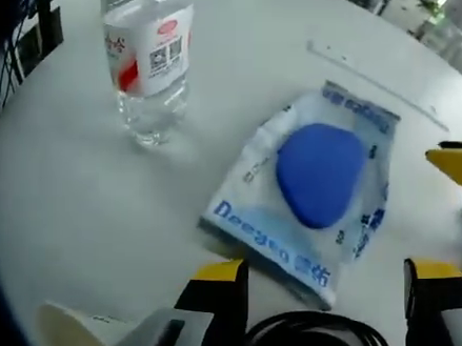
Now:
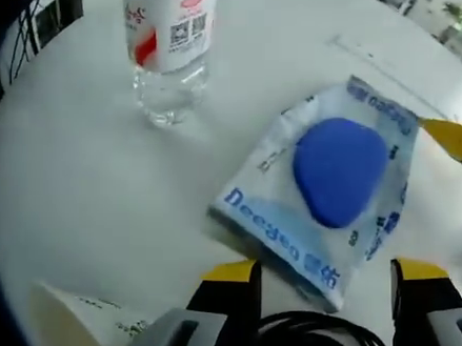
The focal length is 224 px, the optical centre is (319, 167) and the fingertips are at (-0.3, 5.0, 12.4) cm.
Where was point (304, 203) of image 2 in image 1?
[289, 208]
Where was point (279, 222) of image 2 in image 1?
[267, 228]
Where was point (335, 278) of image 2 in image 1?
[326, 276]
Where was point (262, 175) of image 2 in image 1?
[247, 185]
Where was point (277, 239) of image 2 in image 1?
[267, 244]
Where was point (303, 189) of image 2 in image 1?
[287, 195]
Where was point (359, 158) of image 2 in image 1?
[338, 160]
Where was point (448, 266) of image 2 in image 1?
[442, 256]
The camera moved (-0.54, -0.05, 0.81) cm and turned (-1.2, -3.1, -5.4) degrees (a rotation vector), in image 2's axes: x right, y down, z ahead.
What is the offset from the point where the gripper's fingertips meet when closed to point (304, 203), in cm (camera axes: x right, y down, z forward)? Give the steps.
In image 1: (289, 208)
Lens distortion: small
With the camera's turn undone = (289, 208) rotated by (1.2, 3.1, 5.4) degrees = (298, 201)
Disparity in x = 298 - 304 = -6 px, too small to triangulate
Estimated depth ≈ 15.7 cm
Right of the camera = (x - centre x) * depth / focal length = (304 - 319) * 15.7 / 224 = -1.1 cm
Down from the camera = (y - centre y) * depth / focal length = (203 - 167) * 15.7 / 224 = 2.5 cm
Offset = (right, down, depth) - fingertips = (-1.1, 2.5, 15.7) - (-0.3, 5.0, 12.4) = (-0.8, -2.5, 3.3) cm
Between the fingers? no
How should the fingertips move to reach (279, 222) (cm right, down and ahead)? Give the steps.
In image 1: (267, 228)
Lens distortion: small
With the camera's turn undone = (267, 228) rotated by (1.2, 3.1, 5.4) degrees = (275, 218)
Disparity in x = 275 - 279 = -4 px, too small to triangulate
Estimated depth ≈ 13.9 cm
Right of the camera = (x - centre x) * depth / focal length = (279 - 319) * 13.9 / 224 = -2.5 cm
Down from the camera = (y - centre y) * depth / focal length = (222 - 167) * 13.9 / 224 = 3.4 cm
Offset = (right, down, depth) - fingertips = (-2.5, 3.4, 13.9) - (-0.3, 5.0, 12.4) = (-2.2, -1.6, 1.5) cm
Between the fingers? maybe
